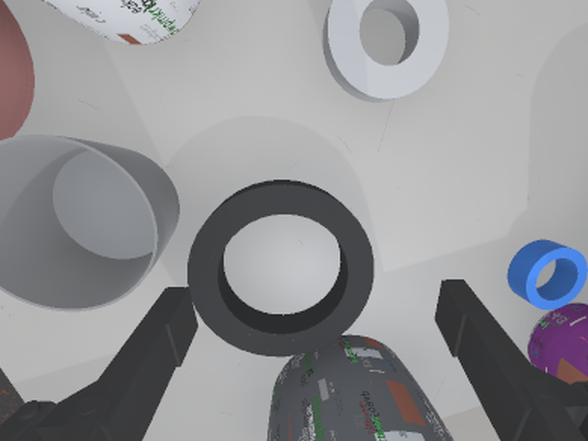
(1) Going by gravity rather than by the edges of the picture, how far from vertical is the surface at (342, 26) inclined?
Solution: 90°
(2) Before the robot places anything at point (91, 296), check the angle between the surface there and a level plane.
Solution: 86°
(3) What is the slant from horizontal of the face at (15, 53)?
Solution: 90°
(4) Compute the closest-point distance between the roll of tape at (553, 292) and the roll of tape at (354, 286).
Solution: 11.1 cm
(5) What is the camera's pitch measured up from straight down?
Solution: 14°
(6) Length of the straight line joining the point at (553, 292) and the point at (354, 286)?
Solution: 15.6 cm
